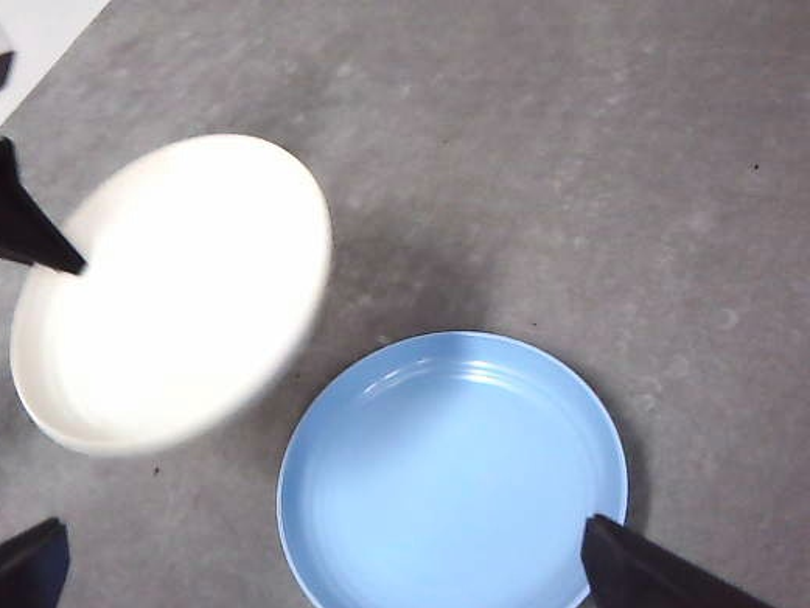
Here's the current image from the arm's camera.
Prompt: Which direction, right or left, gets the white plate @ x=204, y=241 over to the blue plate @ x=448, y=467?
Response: right

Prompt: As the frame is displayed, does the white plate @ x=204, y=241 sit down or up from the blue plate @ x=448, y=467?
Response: up

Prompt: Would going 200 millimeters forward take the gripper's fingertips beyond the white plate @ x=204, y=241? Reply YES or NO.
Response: NO

